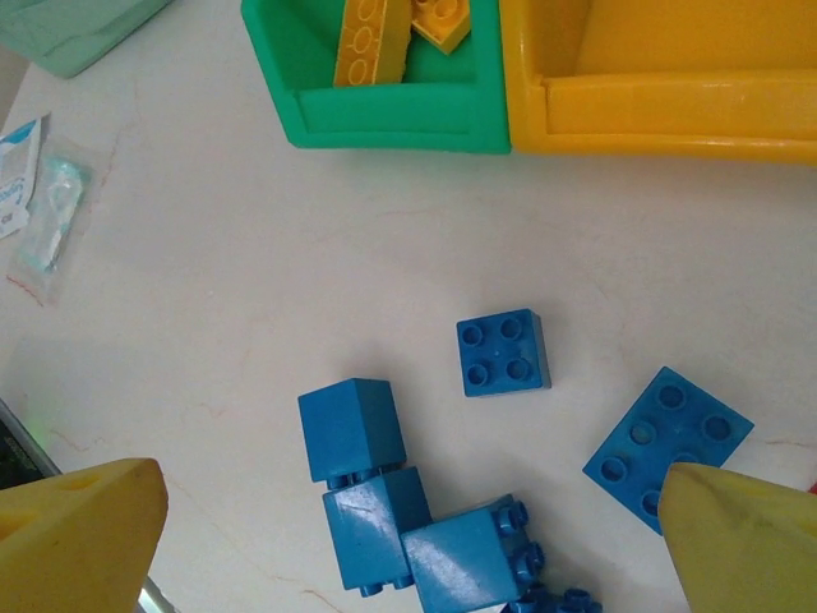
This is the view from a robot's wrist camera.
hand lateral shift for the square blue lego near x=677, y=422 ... right by 0.09 meters
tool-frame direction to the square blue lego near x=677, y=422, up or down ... down
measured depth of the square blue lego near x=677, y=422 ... 0.17 meters
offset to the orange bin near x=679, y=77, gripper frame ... right by 0.09 meters, up by 0.07 meters, forward by 0.11 meters
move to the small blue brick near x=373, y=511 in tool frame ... left by 0.02 meters, down by 0.09 meters, forward by 0.07 meters
